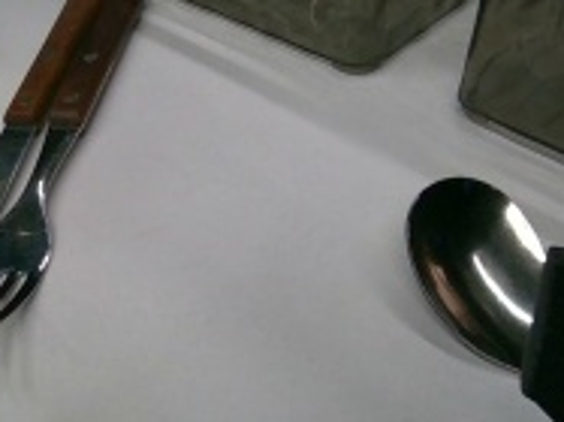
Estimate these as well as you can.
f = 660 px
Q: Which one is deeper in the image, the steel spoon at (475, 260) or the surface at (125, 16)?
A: My answer is the surface at (125, 16).
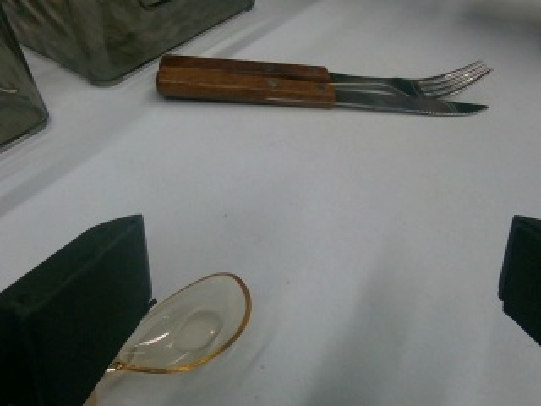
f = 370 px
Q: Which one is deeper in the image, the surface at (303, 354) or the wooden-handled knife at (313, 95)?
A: My answer is the wooden-handled knife at (313, 95).
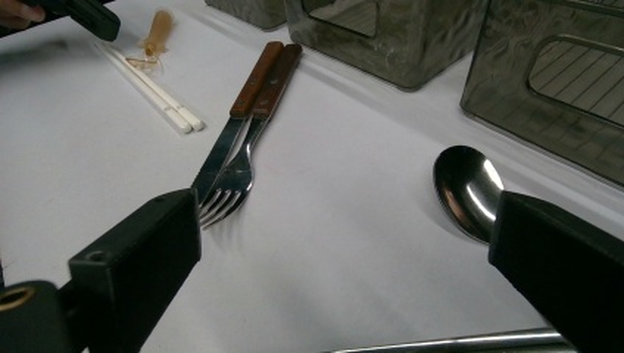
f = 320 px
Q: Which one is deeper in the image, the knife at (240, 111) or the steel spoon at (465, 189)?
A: My answer is the knife.
